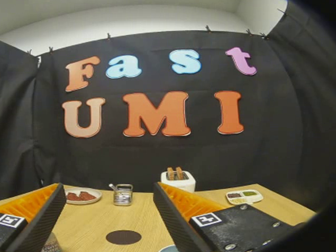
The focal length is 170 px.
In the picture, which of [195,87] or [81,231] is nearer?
[81,231]

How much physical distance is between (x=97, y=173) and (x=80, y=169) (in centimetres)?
13.1

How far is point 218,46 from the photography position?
102.7cm

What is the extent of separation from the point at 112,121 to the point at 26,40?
5.696 feet

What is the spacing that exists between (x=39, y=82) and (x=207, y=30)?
4.683 feet

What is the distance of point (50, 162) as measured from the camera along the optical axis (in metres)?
1.051

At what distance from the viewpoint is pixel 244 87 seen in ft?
3.240

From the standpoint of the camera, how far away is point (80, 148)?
103.9cm

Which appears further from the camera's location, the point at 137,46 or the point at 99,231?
the point at 137,46

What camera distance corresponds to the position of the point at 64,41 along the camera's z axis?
1.298 metres

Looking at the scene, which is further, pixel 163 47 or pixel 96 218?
pixel 163 47

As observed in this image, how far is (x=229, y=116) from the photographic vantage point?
0.979m

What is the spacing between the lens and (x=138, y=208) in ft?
2.225

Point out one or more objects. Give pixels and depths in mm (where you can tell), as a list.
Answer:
- bottle (52, 248)
- white toaster (179, 179): 688 mm
- dark round coaster (123, 237): 421 mm
- small metal jar (123, 194): 714 mm
- table (90, 240): 376 mm
- plate (98, 196): 762 mm

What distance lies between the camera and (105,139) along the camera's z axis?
102.9cm

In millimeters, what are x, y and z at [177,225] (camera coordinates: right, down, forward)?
(13, 72, 96)

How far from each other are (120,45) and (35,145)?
3.626 feet

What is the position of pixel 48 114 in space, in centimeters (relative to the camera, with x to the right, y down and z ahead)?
(-88.5, -10.3, 108.1)
